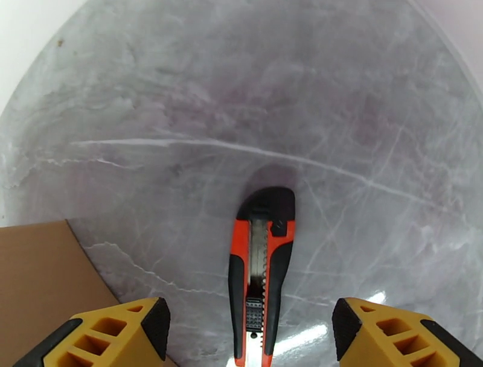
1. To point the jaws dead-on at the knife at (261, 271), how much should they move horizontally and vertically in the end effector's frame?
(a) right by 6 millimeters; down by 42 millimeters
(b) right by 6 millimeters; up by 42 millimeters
a
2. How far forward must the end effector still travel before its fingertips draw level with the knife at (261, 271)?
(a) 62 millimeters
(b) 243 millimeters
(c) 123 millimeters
a
